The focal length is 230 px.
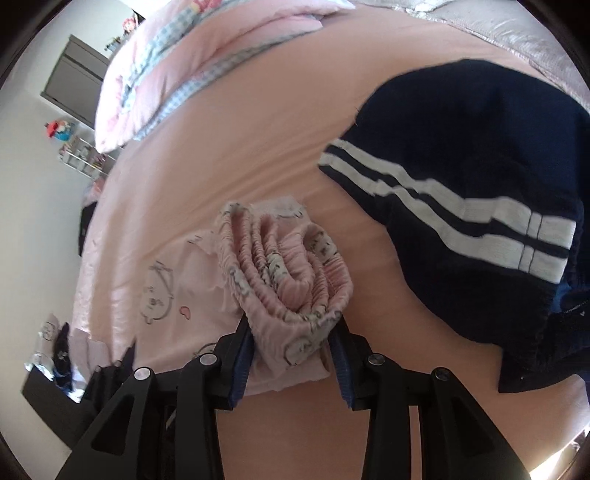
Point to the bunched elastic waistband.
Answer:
(288,270)

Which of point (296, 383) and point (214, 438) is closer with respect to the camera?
point (214, 438)

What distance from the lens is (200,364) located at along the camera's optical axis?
0.071 meters

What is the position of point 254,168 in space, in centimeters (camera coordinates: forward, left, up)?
(21.4, 4.0, 8.9)

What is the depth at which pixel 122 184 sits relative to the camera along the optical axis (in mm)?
551

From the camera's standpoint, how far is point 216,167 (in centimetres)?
25.4

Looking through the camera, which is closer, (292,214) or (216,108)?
(292,214)

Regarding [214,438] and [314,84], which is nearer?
[214,438]

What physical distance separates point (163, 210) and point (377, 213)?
0.297m

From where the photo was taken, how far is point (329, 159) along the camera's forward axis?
165mm

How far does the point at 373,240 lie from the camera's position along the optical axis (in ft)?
0.435

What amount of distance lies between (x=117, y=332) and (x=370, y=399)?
0.393 meters

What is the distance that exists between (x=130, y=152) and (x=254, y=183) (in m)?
0.914

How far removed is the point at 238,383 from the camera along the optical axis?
0.072 meters

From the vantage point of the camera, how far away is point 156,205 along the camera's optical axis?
0.315 metres

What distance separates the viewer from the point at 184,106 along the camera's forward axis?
503 millimetres

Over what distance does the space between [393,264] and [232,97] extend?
0.397 metres

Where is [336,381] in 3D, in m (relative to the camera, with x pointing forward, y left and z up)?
(0.116, -0.024, -0.071)
